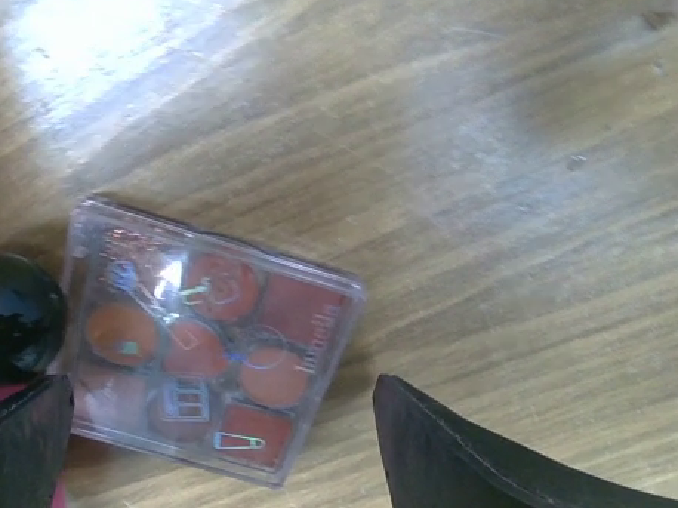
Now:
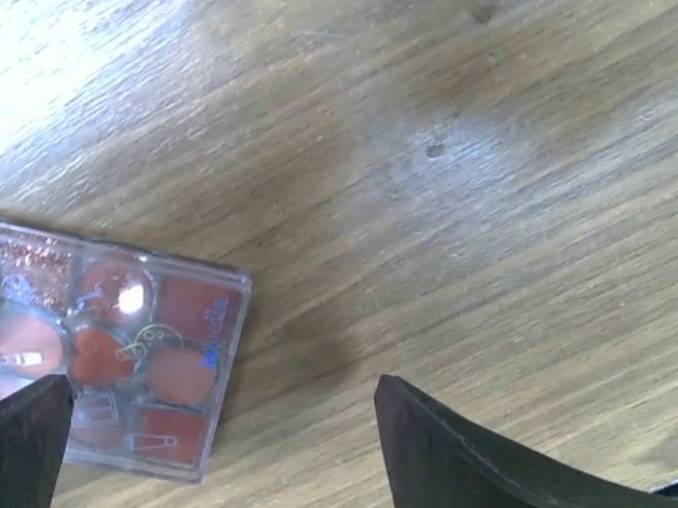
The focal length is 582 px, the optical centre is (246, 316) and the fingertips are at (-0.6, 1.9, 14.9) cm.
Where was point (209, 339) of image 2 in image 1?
[311, 344]
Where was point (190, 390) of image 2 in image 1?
[283, 393]
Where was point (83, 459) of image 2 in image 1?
[163, 452]
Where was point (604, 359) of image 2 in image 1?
out of view
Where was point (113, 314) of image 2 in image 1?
[217, 310]
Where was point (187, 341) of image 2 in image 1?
[289, 343]
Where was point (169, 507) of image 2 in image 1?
[241, 506]
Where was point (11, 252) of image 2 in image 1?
[118, 237]
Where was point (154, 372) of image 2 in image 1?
[250, 372]
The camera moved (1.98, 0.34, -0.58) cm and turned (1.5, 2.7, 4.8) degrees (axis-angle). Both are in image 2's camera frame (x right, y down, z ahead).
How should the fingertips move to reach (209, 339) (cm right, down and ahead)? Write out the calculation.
Same point in image 1: (311, 344)
Lens distortion: small
With the camera's turn undone = (311, 344) rotated by (-1.5, -2.7, -4.8) degrees = (286, 355)
Disparity in x = 286 - 209 = 77 px
Pixels from centre = 286 - 246 = 40 px
Depth = (focal length · move right - pixels from centre · move ahead) / disparity = (582 · 1.98 - 40 · (-0.58)) / 77 = (1152.36 - (-23.2)) / 77 = 1175.56 / 77 = 15.3 cm
Right of the camera = (x - centre x) · depth / focal length = (209 - 246) · 15.3 / 582 = -1.0 cm
Down from the camera = (y - centre y) · depth / focal length = (339 - 316) · 15.3 / 582 = 0.6 cm
Offset = (right, down, depth) - fingertips = (-1.0, 0.6, 15.3) - (-0.6, 1.9, 14.9) = (-0.4, -1.3, 0.4) cm
If I closed now, would that point be between the fingertips? maybe
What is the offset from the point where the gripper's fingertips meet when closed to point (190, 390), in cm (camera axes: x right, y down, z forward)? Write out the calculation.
Same point in image 1: (283, 393)
Lens distortion: small
With the camera's turn undone = (283, 393) rotated by (-1.5, -2.7, -4.8) degrees = (263, 406)
Disparity in x = 263 - 190 = 73 px
Pixels from centre = 263 - 246 = 17 px
Depth = (focal length · move right - pixels from centre · move ahead) / disparity = (582 · 1.98 - 17 · (-0.58)) / 73 = (1152.36 - (-9.86)) / 73 = 1162.22 / 73 = 15.9 cm
Right of the camera = (x - centre x) · depth / focal length = (190 - 246) · 15.9 / 582 = -1.5 cm
Down from the camera = (y - centre y) · depth / focal length = (390 - 316) · 15.9 / 582 = 2.0 cm
Offset = (right, down, depth) - fingertips = (-1.5, 2.0, 15.9) - (-0.6, 1.9, 14.9) = (-0.9, 0.1, 1.0) cm
If I closed now, would that point be between the fingertips? maybe
